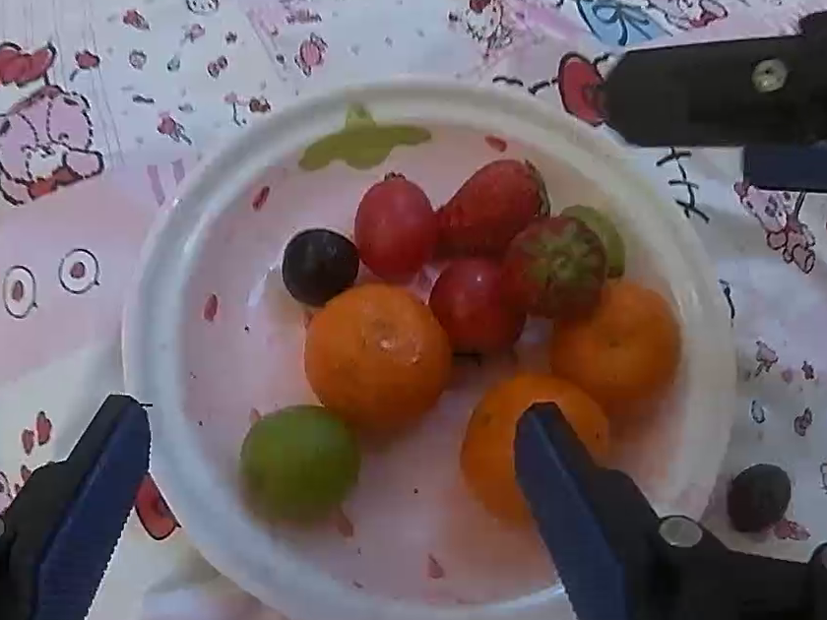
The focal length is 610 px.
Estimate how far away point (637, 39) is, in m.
0.25
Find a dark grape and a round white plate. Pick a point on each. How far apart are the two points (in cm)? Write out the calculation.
Dark grape: at (320, 265), depth ≈ 19.2 cm
Round white plate: at (168, 329), depth ≈ 18.1 cm
Gap in the image plane ≈ 5.0 cm
Depth gap = 19.2 − 18.1 = 1.1 cm
Total distance = √(gap in the image plane² + depth gap²) = √(5.0² + 1.1²) = 5.1 cm
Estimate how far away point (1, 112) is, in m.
0.22
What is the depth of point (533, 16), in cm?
23.7
